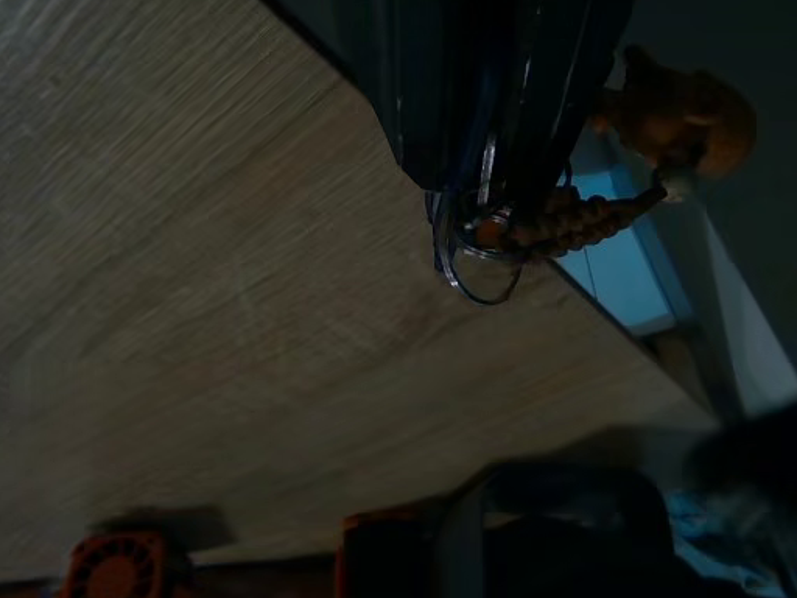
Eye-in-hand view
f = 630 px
Tell me the width of the charm in the real world. Measure in meters. Just the number.
0.016
Roughly how long would you say the charm is, in meters? Just the number.
0.022
Tell me the distance between the camera and the charm. Measure in meters. Just the number.
0.093
